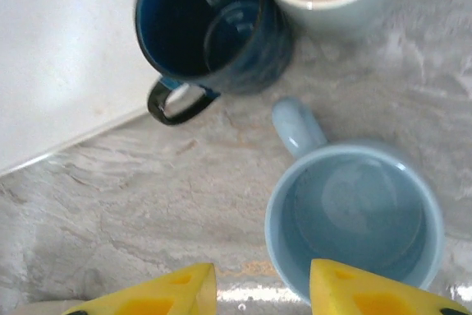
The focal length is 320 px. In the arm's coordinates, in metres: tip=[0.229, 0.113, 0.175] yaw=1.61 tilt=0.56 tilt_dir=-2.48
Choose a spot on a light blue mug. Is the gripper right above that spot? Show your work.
Light blue mug: at (357, 220)
Spot straight below the gripper: (335, 201)
Error right in the picture ≈ 0.016 m
Error up in the picture ≈ -0.014 m
Picture right, in the arm's axes = (cos(yaw), sin(yaw)) = (cos(1.61), sin(1.61)) = (-0.039, 0.999)
Picture up, in the arm's axes = (-sin(yaw), cos(yaw)) = (-0.999, -0.039)
Move = error right × picture right + error up × picture up = 0.016 × (-0.039, 0.999) + (-0.014) × (-0.999, -0.039) = (0.013, 0.017) m
Goal = tip + move = (0.229, 0.113) + (0.013, 0.017) = (0.242, 0.130) m
Distance to move = √(0.013² + 0.017²) = 0.021 m
Lined up (within 0.02 m)? 0.021 ≥ 0.02, so no
